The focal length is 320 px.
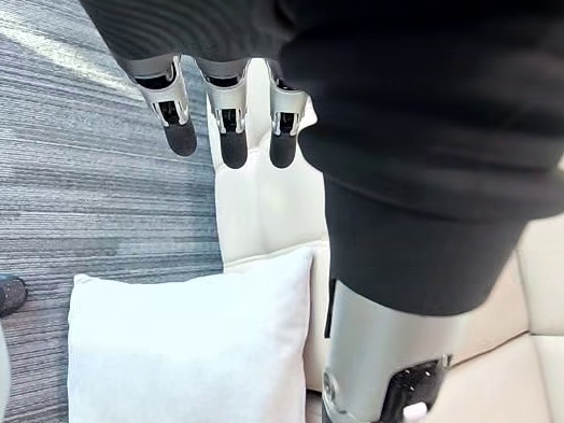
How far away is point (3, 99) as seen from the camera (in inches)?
23.93

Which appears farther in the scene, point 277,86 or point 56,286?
point 56,286

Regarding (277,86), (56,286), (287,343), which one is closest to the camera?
(277,86)

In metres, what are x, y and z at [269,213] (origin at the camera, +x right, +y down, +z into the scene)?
(-0.024, 0.004, 0.650)

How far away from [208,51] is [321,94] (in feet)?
0.130

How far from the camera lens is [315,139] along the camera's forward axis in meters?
0.066

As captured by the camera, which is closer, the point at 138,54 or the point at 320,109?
the point at 320,109

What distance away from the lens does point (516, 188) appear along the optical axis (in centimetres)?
5.6

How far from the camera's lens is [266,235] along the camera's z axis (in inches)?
25.97

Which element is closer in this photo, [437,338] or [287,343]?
[437,338]

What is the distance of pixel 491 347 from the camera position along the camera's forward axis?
0.539m

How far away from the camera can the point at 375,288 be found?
6.5 cm

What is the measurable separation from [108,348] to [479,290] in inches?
22.82

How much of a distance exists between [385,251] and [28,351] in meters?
0.647

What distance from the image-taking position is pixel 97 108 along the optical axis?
0.684 meters

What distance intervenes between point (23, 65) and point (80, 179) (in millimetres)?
239

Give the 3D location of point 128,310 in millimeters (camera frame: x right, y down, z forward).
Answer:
(-249, 161, 545)

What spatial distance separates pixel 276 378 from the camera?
1.259 feet

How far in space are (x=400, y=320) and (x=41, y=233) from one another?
680mm

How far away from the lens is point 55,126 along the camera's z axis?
0.641 metres

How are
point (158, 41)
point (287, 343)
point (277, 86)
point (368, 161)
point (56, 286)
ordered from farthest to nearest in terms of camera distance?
point (56, 286), point (287, 343), point (277, 86), point (158, 41), point (368, 161)

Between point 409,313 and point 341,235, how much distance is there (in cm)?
2.0

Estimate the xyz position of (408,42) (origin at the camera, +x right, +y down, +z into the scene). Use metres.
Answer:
(0.020, -0.027, 0.050)
